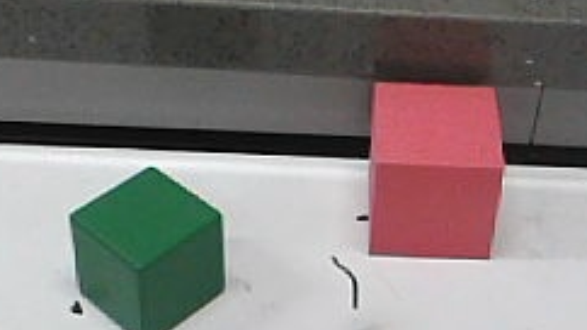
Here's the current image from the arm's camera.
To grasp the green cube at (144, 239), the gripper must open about 2.7 in.
